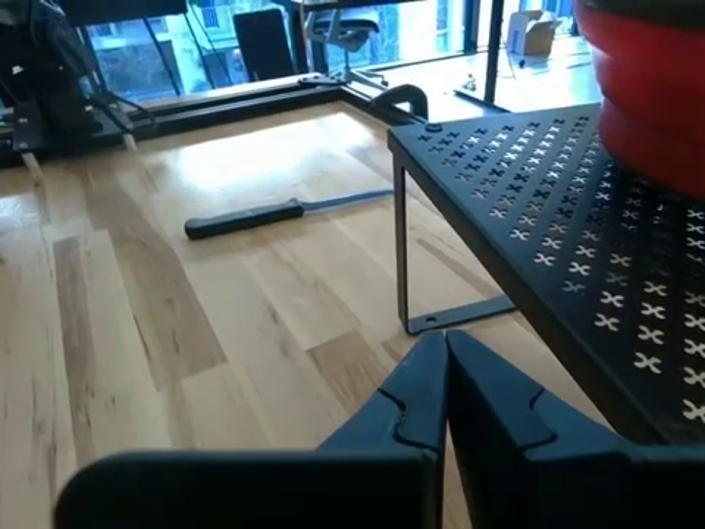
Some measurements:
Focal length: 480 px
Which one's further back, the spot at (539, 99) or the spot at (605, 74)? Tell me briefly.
The spot at (539, 99), I'd say.

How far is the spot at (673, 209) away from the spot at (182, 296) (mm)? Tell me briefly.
About 326 mm apart.

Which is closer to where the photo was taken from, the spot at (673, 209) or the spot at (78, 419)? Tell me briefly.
I'd say the spot at (673, 209).

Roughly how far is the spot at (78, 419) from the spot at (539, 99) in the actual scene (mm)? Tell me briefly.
Best guess: 3668 mm.

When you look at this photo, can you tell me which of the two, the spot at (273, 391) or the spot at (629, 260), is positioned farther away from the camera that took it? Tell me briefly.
The spot at (273, 391), it's more distant.

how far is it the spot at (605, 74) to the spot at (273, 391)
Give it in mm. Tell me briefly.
About 239 mm.

